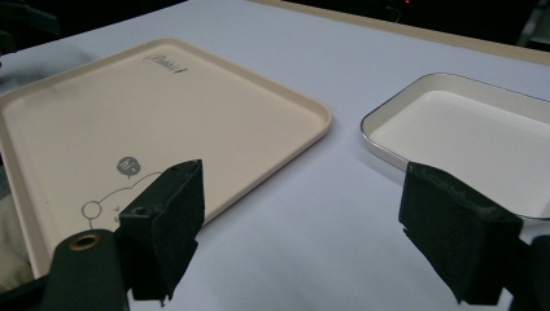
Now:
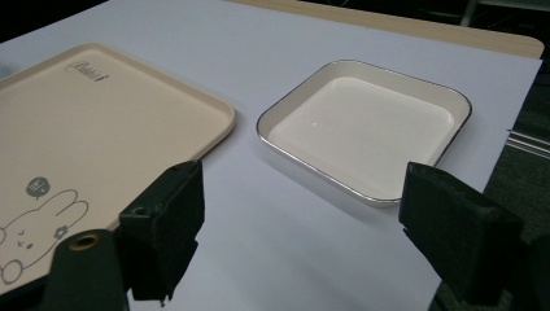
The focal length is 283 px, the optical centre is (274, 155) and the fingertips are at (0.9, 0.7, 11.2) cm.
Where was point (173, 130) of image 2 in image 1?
[262, 126]
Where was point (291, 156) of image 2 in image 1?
[398, 157]
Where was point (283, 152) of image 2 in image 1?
[390, 153]
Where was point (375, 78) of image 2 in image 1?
[476, 93]
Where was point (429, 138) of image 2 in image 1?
out of view
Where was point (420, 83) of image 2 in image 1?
[528, 99]
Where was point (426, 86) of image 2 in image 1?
[535, 103]
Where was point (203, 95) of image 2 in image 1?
[293, 95]
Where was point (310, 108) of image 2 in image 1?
[408, 116]
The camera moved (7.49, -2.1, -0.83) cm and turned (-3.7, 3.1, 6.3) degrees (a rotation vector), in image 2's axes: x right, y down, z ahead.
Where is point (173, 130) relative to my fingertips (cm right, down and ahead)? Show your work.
Match in image 1: (262, 126)
Lens distortion: small
Corrected for the turn = (262, 126) rotated by (3.7, -3.1, -6.3) degrees = (242, 110)
Disparity in x = 242 - 173 = 69 px
Pixels from centre = 242 - 274 = -32 px
Depth = (focal length * move right - pixels from centre * move ahead) / disparity = (283 * 7.49 - (-32) * (-0.83)) / 69 = (2119.67 - 26.56) / 69 = 2093.11 / 69 = 30.3 cm
Right of the camera = (x - centre x) * depth / focal length = (173 - 274) * 30.3 / 283 = -10.8 cm
Down from the camera = (y - centre y) * depth / focal length = (130 - 155) * 30.3 / 283 = -2.7 cm
Offset = (right, down, depth) - fingertips = (-10.8, -2.7, 30.3) - (0.9, 0.7, 11.2) = (-11.7, -3.4, 19.1) cm
Between the fingers? no
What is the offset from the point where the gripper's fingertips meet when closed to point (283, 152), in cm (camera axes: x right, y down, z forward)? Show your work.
Match in image 1: (390, 153)
Lens distortion: small
Corrected for the turn = (390, 153) rotated by (3.7, -3.1, -6.3) degrees = (371, 123)
Disparity in x = 371 - 283 = 88 px
Pixels from centre = 371 - 274 = 97 px
Depth = (focal length * move right - pixels from centre * move ahead) / disparity = (283 * 7.49 - 97 * (-0.83)) / 88 = (2119.67 - (-80.51)) / 88 = 2200.18 / 88 = 25.0 cm
Right of the camera = (x - centre x) * depth / focal length = (283 - 274) * 25.0 / 283 = 0.8 cm
Down from the camera = (y - centre y) * depth / focal length = (152 - 155) * 25.0 / 283 = -0.3 cm
Offset = (right, down, depth) - fingertips = (0.8, -0.3, 25.0) - (0.9, 0.7, 11.2) = (-0.1, -1.0, 13.8) cm
Between the fingers? no
